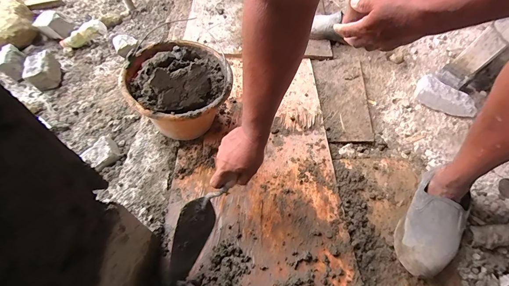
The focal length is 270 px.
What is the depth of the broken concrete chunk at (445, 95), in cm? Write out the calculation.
Opposite edges: (417, 83), (474, 115)
True size ≈ 18.7 cm
Size in the image = √((474 - 417)² + (115 - 83)²) = 65 px
Distance = focal length · true size / size in the image = 270 · 18.7 / 65 = 77.7 cm
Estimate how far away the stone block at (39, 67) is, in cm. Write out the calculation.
Opposite edges: (43, 50), (43, 91)
True size ≈ 14.6 cm
Size in the image = 91 - 50 = 41 px
Distance = focal length · true size / size in the image = 270 · 14.6 / 41 = 96.1 cm
